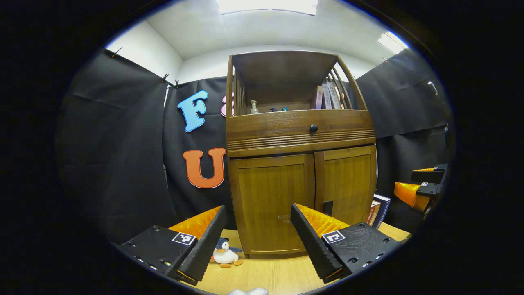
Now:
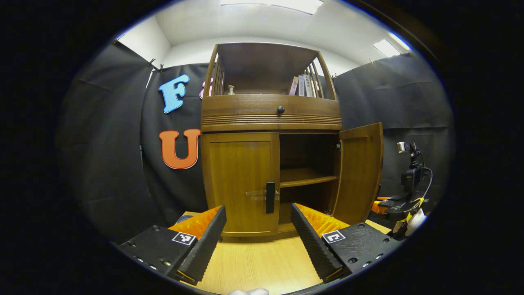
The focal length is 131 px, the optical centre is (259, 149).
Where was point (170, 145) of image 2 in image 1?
[195, 165]
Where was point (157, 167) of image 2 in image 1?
[182, 186]
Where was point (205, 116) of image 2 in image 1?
[231, 140]
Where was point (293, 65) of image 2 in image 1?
[314, 73]
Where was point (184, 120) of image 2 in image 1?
[207, 139]
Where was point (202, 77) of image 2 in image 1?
[221, 92]
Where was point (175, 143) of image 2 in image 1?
[200, 162]
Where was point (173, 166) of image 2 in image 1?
[199, 186]
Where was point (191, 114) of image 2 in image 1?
[214, 132]
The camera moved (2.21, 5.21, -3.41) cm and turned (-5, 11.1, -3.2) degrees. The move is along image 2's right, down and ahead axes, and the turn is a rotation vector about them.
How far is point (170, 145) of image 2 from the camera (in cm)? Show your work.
In image 1: (195, 165)
Lens distortion: too large to triangulate
Depth ≈ 73.2 cm
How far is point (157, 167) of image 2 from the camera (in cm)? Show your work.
In image 1: (182, 186)
Lens distortion: too large to triangulate
Depth ≈ 70.2 cm
